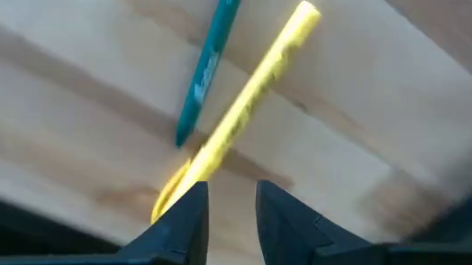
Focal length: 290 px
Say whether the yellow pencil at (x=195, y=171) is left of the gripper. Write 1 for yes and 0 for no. 1
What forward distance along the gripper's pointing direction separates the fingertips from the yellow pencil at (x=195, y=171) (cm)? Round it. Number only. 5
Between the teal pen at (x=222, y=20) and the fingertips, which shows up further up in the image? the teal pen at (x=222, y=20)
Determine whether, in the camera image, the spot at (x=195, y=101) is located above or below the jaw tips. above
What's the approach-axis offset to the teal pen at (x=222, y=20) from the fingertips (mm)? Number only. 34
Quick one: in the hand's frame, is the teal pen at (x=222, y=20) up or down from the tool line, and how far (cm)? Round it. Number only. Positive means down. -6
